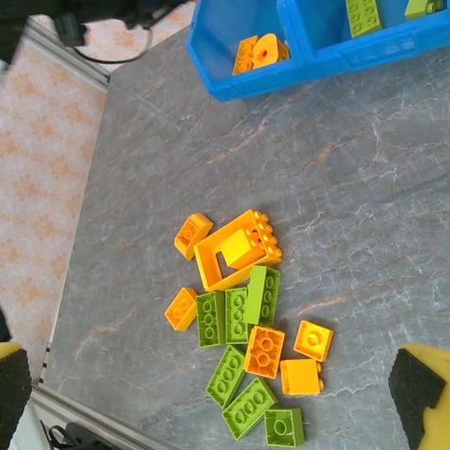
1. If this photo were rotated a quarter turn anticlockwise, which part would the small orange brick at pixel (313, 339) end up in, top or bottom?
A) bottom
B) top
B)
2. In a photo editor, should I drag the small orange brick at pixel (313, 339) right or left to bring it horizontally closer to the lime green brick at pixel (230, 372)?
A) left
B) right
A)
